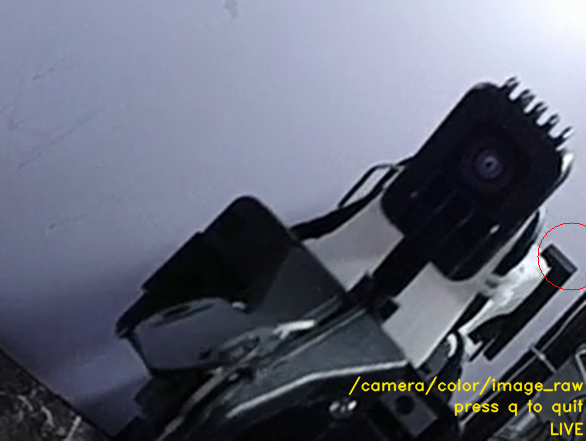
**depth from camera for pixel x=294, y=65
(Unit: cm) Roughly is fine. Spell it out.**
sixty-six centimetres

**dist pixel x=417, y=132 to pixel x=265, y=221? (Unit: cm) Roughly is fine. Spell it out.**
fifty-one centimetres

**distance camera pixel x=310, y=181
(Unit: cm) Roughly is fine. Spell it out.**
sixty-eight centimetres

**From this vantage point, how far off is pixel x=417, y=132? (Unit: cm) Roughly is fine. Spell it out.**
sixty-eight centimetres

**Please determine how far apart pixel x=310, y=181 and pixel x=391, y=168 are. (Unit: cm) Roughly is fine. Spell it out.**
nine centimetres

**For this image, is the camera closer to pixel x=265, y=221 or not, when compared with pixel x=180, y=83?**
yes

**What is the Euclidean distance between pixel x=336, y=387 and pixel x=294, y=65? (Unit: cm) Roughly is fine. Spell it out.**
fifty-three centimetres

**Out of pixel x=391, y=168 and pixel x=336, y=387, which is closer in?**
pixel x=336, y=387

